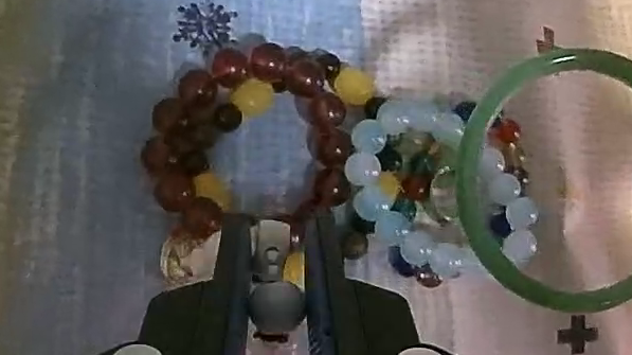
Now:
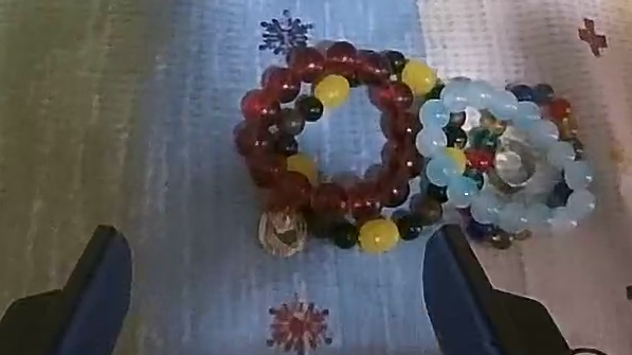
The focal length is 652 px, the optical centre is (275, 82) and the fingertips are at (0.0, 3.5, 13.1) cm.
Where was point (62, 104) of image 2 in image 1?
out of view
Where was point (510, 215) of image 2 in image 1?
[444, 257]
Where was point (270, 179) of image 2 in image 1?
[178, 204]
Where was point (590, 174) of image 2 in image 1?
[534, 211]
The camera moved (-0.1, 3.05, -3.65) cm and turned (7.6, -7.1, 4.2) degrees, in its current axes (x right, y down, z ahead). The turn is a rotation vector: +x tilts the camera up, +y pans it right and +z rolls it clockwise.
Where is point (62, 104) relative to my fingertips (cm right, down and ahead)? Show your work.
In image 1: out of view, so can't triangulate
Depth by eye ≈ 23.7 cm
Right of the camera ≈ -8.0 cm
Down from the camera ≈ 0.8 cm
From the fingertips = (right, down, depth) - fingertips = (-8.0, 0.8, 23.7) - (0.0, 3.5, 13.1) = (-8.0, -2.7, 10.6) cm
Between the fingers? no
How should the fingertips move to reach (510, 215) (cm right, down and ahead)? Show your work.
In image 1: (444, 257)
Lens distortion: large, but it mostly cancels out here
With the camera's turn undone = (444, 257) rotated by (-7.6, 7.1, -4.2) degrees = (561, 346)
Disparity in y = 346 - 215 = 131 px
Pixels from centre = 346 - 82 = 264 px
Depth = (focal length · move down - pixels from centre · move ahead) / disparity = (652 · 3.05 - 264 · (-3.65)) / 131 = (1988.6 - (-963.6)) / 131 = 2952.2 / 131 = 22.5 cm
Right of the camera ≈ 8.6 cm
Down from the camera ≈ 4.9 cm
From the fingertips = (right, down, depth) - fingertips = (8.6, 4.9, 22.5) - (0.0, 3.5, 13.1) = (8.6, 1.4, 9.4) cm
Between the fingers? no
